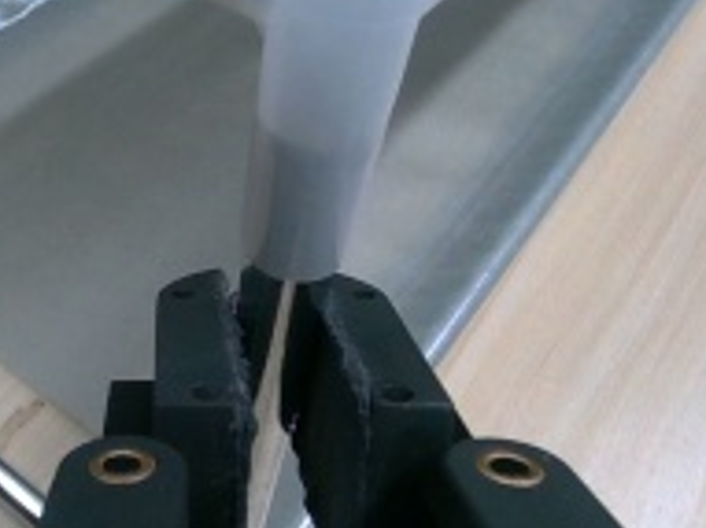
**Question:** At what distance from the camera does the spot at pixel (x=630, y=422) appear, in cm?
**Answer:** 28.3 centimetres

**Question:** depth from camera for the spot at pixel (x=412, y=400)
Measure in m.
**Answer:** 0.078 metres

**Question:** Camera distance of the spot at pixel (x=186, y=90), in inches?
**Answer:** 13.8 inches

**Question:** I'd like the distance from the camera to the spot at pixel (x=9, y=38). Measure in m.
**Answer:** 0.352 metres

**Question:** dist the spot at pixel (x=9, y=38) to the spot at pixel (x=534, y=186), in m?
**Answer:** 0.241 metres

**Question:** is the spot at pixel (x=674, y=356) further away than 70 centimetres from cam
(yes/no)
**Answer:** No

